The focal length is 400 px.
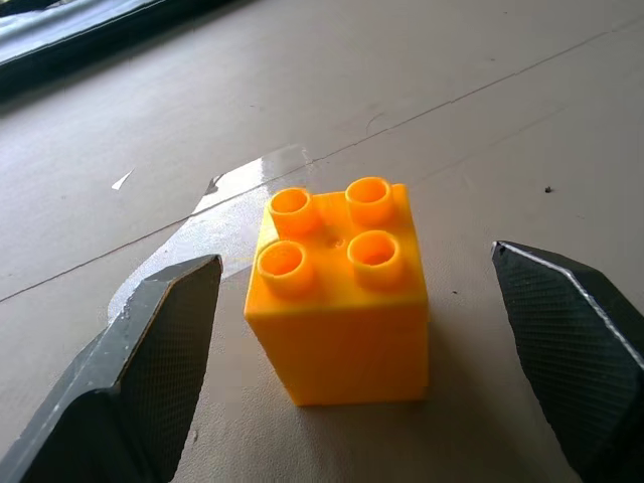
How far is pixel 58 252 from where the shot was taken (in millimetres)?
158

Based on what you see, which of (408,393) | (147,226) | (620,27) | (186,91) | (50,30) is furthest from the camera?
(50,30)

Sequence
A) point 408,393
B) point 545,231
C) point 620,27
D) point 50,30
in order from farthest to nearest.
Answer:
point 50,30 → point 620,27 → point 545,231 → point 408,393

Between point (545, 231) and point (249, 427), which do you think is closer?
point (249, 427)

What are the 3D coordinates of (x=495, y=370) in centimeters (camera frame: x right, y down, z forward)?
(4.0, 2.9, 9.0)

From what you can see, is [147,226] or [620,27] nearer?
[147,226]

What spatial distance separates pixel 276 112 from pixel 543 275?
167mm

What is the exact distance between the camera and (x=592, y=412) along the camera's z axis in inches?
2.54

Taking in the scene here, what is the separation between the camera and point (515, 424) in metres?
0.082

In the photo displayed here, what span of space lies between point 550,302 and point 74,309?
14.0 centimetres

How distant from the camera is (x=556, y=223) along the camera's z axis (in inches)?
4.63

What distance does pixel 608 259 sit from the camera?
0.104 meters

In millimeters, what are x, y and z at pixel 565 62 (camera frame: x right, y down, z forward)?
(116, -86, 188)

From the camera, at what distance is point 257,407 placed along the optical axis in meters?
0.097

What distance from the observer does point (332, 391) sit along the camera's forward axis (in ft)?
0.307

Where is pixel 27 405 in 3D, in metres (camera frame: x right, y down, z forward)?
(-0.082, 0.045, 0.109)

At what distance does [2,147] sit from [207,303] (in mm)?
252

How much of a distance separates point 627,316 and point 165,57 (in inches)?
13.79

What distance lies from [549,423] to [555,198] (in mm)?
76

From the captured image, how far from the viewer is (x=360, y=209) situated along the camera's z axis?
0.083 meters

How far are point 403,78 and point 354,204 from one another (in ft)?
0.507

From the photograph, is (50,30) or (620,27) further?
(50,30)

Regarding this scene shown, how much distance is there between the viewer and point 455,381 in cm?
9.3
